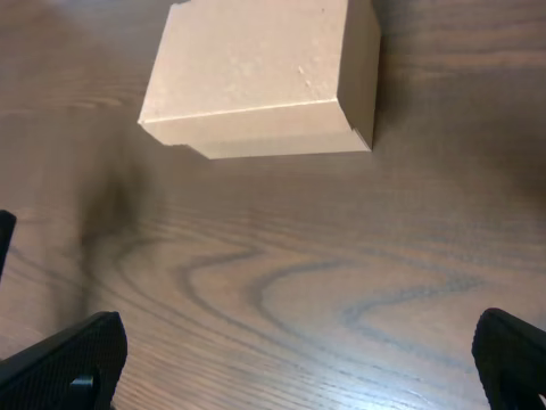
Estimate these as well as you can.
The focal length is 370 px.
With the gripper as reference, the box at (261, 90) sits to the left.
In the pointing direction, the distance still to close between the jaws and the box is 223 mm.
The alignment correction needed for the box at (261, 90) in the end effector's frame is 29 mm to the left and 32 mm up.
